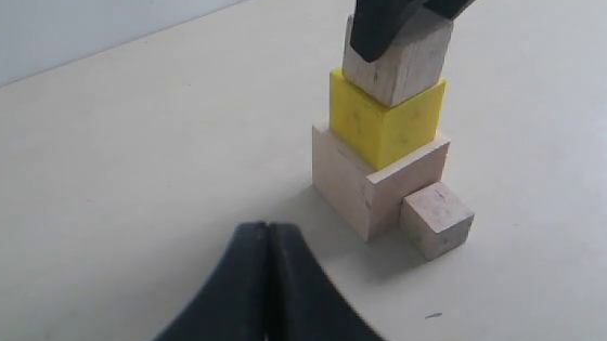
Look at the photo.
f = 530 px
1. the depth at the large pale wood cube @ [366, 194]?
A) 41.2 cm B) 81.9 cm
A)
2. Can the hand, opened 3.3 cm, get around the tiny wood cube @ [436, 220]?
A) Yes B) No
B)
